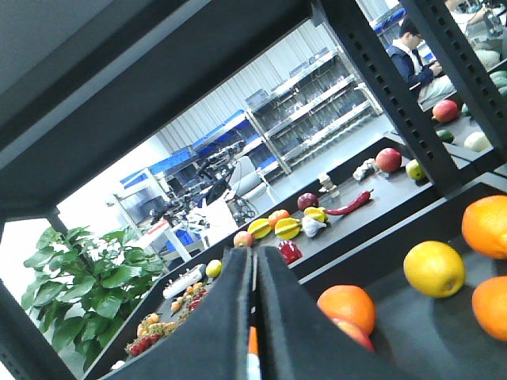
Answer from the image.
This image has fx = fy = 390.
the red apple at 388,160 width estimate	0.076 m
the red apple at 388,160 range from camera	1.281 m
